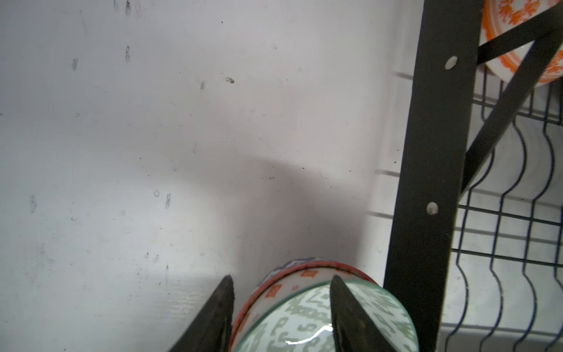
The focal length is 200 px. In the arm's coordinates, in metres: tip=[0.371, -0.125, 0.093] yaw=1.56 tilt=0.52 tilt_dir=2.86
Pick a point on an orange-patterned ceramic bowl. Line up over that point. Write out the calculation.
Orange-patterned ceramic bowl: at (505, 13)
Where the gripper would land: (264, 236)
Gap right in the image ~ 0.184 m
Gap up in the image ~ 0.167 m
Image right, in the arm's axes = (cos(yaw), sin(yaw)) = (cos(1.56), sin(1.56)) = (0.011, 1.000)
Image up, in the arm's axes = (-sin(yaw), cos(yaw)) = (-1.000, 0.011)
Move = gap right * image right + gap up * image up = 0.184 * (0.011, 1.000) + 0.167 * (-1.000, 0.011) = (-0.165, 0.186) m
Goal = tip + move = (0.371, -0.125) + (-0.165, 0.186) = (0.206, 0.061) m
Length of the move = sqrt((-0.165)**2 + 0.186**2) = 0.249 m
Lined up to begin with (within 0.02 m)? 0.249 >= 0.02, so no
